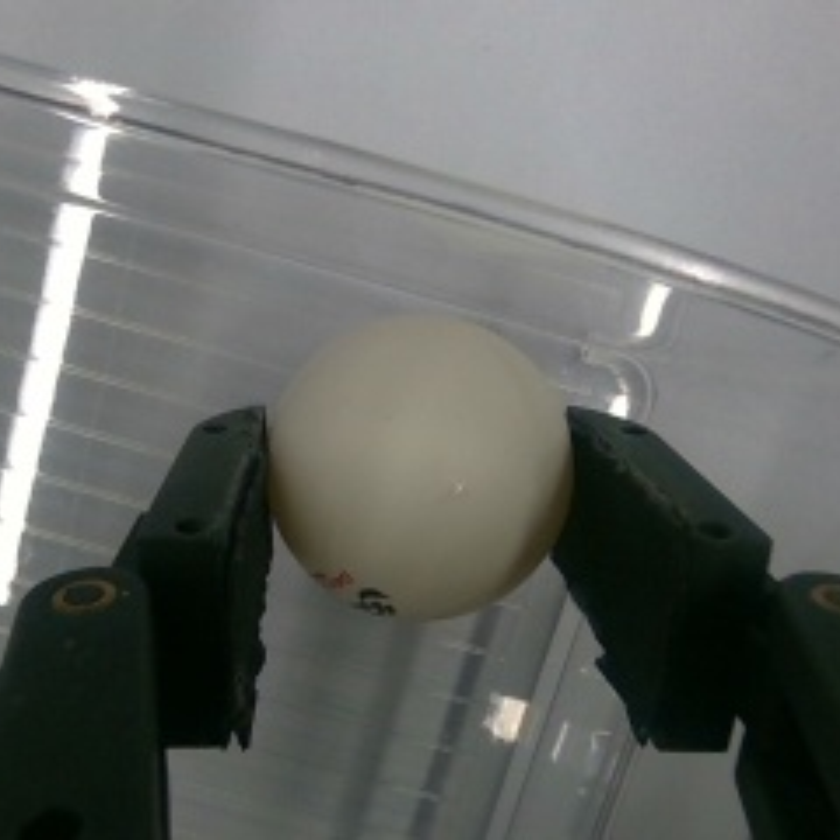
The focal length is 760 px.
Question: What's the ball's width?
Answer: It's about 34 mm across.

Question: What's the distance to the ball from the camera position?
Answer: Depth: 75 mm.

